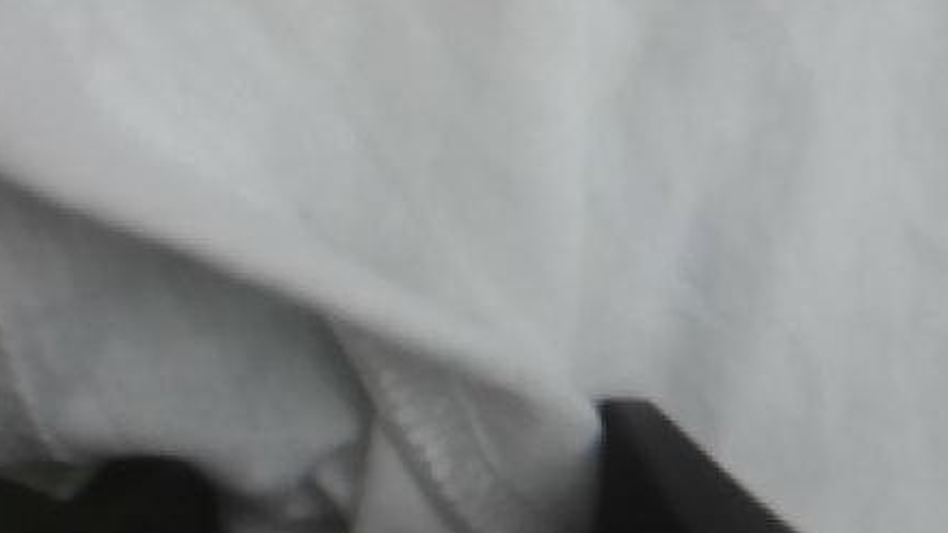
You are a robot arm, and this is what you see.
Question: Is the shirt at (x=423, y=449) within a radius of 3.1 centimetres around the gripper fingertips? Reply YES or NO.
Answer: YES

